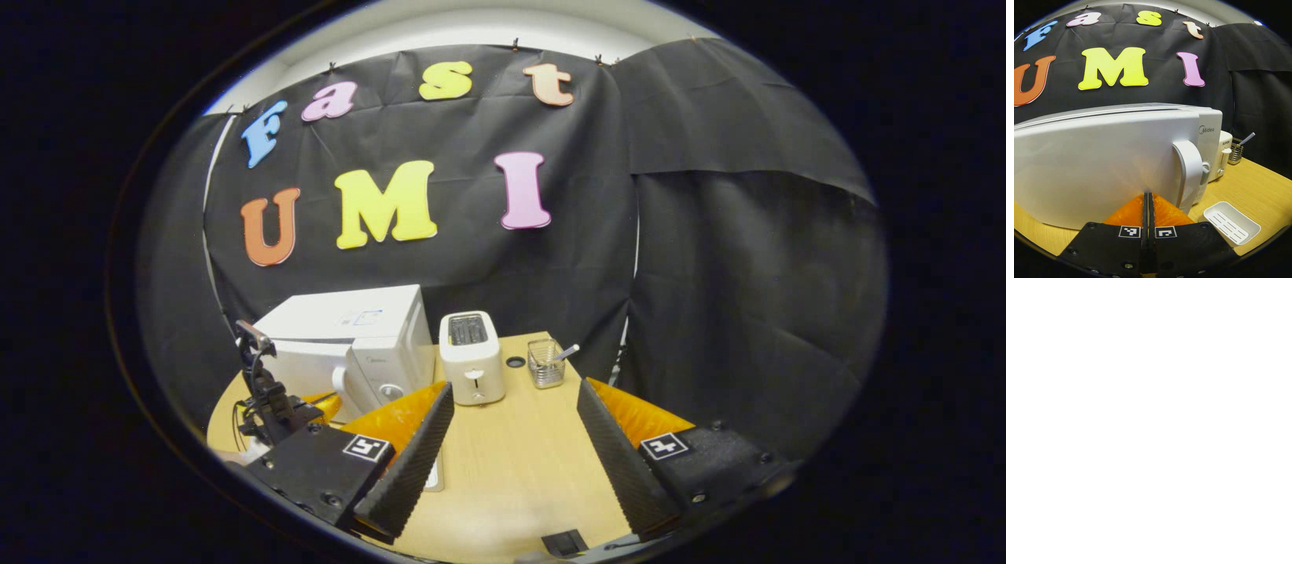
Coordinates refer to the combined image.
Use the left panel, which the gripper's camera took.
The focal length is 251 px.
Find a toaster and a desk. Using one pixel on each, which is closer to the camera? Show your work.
Toaster: pixel (469, 356), depth ≈ 46.3 cm
Desk: pixel (510, 462), depth ≈ 35.4 cm
Depths: 35.4 < 46.3
Answer: desk
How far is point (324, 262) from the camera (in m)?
0.703
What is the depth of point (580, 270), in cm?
91.7
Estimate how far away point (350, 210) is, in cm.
70.6
